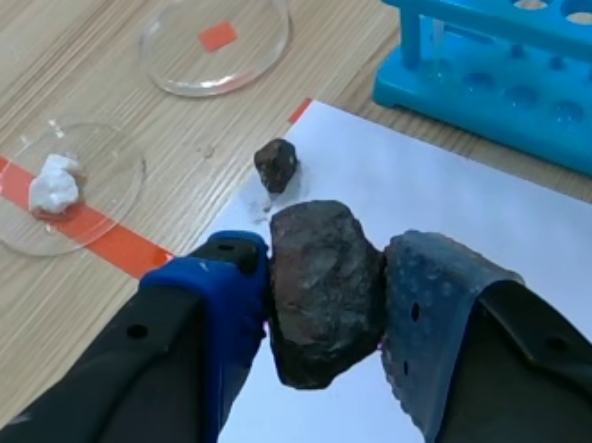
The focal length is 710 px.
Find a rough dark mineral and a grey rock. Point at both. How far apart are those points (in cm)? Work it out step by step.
Rough dark mineral: pixel (329, 290), depth ≈ 13.3 cm
Grey rock: pixel (278, 163), depth ≈ 34.1 cm
Gap across the image ≈ 5.2 cm
Depth gap = 34.1 − 13.3 = 20.8 cm
Distance = √(gap across the image² + depth gap²) = √(5.2² + 20.8²) = 21.4 cm
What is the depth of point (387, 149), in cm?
35.3
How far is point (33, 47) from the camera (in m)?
0.464
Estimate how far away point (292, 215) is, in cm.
14.4
